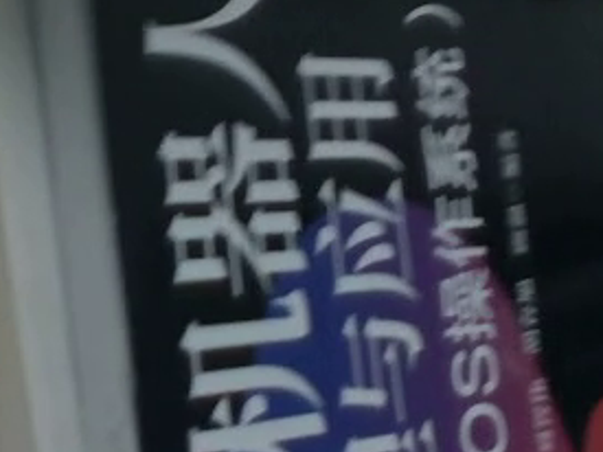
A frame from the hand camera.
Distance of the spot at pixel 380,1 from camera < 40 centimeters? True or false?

True

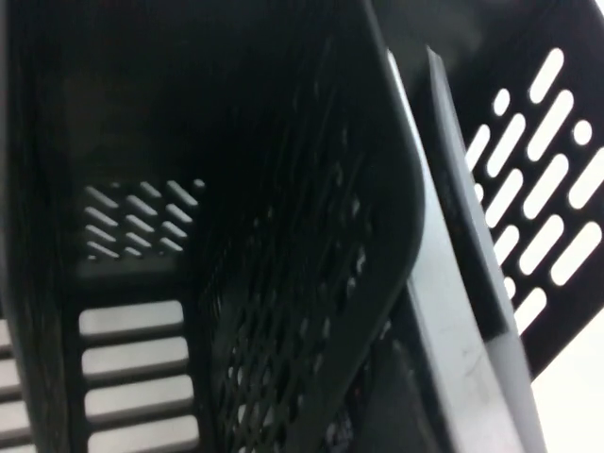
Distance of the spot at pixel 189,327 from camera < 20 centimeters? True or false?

False

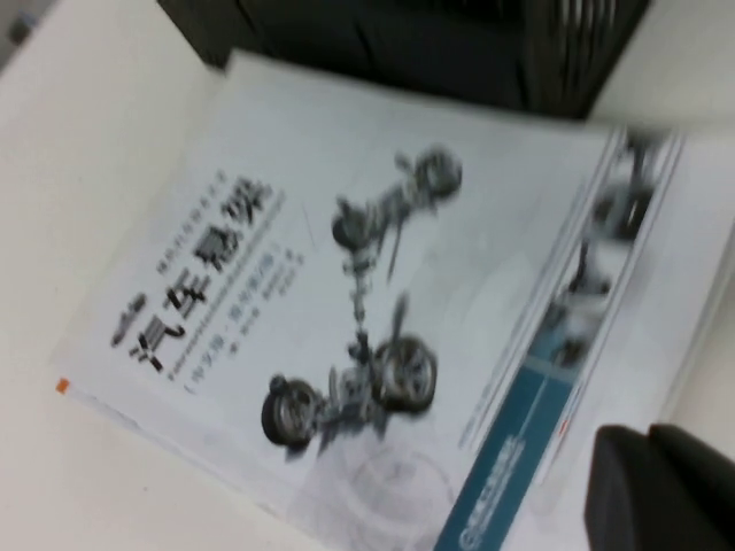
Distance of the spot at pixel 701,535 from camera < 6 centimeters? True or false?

False

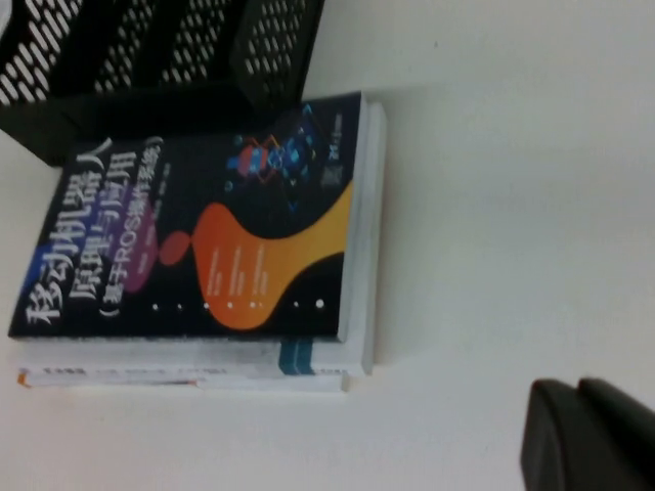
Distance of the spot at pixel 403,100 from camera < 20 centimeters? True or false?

False

